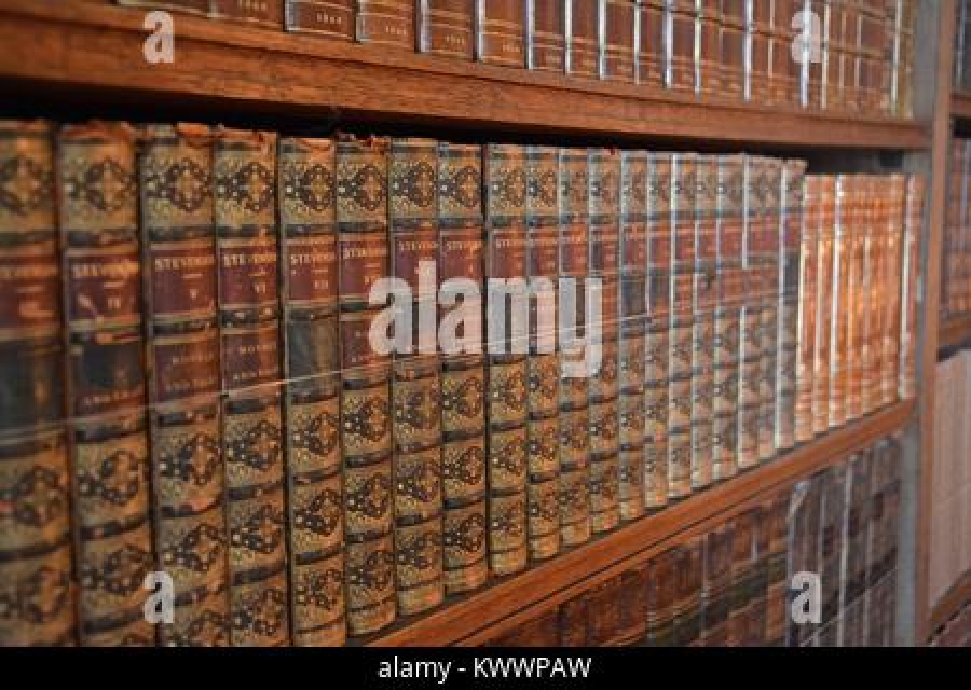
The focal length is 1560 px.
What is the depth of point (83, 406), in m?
0.60
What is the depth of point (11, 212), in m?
0.58
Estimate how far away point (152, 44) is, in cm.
60.3
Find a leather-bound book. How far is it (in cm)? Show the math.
Pixel: (186, 380)
Edges: (169, 126), (195, 643)
Span in pixels = sqrt((195 - 169)**2 + (643 - 126)**2) = 518 px
True span ~ 21.0 cm
Distance = focal length * true span / span in pixels = 1560 * 21.0 / 518 = 63.2 cm
